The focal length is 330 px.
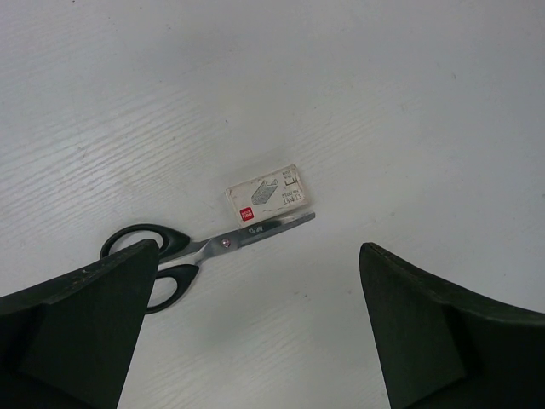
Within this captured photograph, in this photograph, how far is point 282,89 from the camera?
255 mm

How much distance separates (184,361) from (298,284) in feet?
0.337

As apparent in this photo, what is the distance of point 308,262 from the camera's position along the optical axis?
0.847ft

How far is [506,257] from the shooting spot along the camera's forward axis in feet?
0.922

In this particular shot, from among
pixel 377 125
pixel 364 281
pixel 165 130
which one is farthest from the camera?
pixel 377 125

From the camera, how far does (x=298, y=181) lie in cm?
24.2

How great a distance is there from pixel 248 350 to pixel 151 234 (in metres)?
0.114

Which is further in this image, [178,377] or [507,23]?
[507,23]

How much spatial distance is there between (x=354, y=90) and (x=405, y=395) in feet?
0.733

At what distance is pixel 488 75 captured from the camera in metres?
0.278

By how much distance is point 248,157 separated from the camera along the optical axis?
25.2 centimetres

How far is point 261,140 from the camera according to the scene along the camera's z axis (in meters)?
0.253

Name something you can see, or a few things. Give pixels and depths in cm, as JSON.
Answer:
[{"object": "scissors", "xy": [213, 247], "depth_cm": 24.6}, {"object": "small white box", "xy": [266, 192], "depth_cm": 23.9}]

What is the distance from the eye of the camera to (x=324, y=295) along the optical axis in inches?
10.24

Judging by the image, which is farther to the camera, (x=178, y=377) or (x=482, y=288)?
(x=482, y=288)

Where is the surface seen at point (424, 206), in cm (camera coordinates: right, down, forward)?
(12.7, -0.3, 27.1)

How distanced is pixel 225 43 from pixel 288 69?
0.051 metres

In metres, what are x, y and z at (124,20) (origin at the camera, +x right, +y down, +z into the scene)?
(-0.105, -0.138, 0.240)
